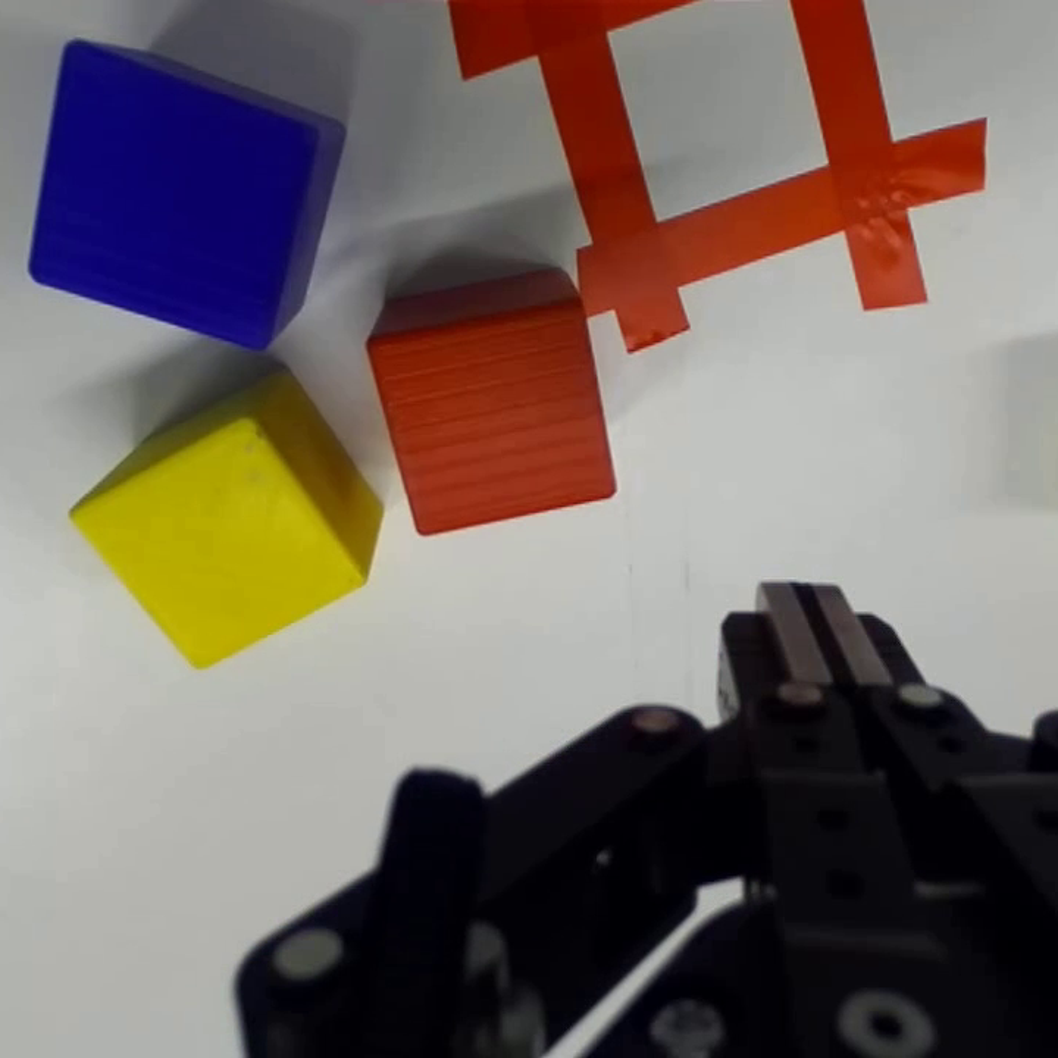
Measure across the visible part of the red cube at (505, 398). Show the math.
True size ~ 4.9 cm
Edge pixels: (386, 422), (597, 380)
Apparent size = sqrt((597 - 386)**2 + (422 - 380)**2) = 215 px
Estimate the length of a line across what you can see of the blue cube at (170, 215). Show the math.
True size ~ 5.1 cm
Edge pixels: (139, 315), (214, 77)
Apparent size = sqrt((214 - 139)**2 + (315 - 77)**2) = 250 px
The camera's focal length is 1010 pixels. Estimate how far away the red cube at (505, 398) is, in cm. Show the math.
Distance from the camera = focal length * true size / apparent size = 1010 * 4.9 / 215 = 23.0 cm
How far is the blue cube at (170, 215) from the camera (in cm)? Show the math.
Distance from the camera = focal length * true size / apparent size = 1010 * 5.1 / 250 = 20.6 cm
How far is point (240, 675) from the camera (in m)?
0.303
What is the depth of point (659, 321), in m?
0.279
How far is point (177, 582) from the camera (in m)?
0.237
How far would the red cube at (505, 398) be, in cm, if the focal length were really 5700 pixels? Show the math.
Distance from the camera = focal length * true size / apparent size = 5700 * 4.9 / 215 = 129.9 cm
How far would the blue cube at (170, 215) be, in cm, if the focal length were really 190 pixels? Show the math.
Distance from the camera = focal length * true size / apparent size = 190 * 5.1 / 250 = 3.9 cm
